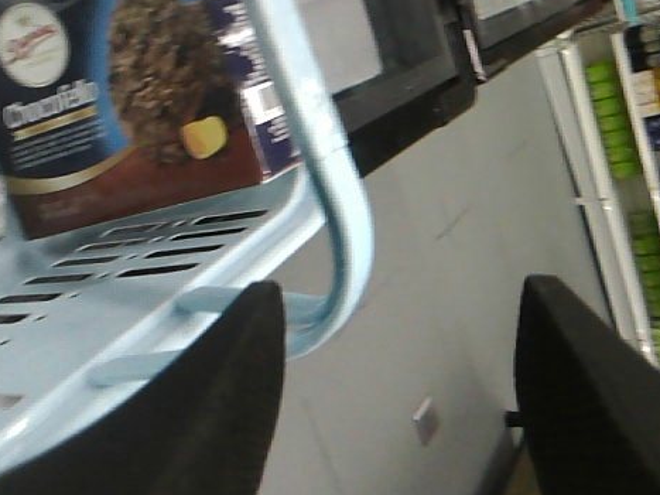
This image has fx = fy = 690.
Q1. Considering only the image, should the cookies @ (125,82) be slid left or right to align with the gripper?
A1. right

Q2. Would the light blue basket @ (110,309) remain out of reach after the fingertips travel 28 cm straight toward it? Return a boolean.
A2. false

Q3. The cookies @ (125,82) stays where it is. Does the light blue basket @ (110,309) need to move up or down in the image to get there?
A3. up

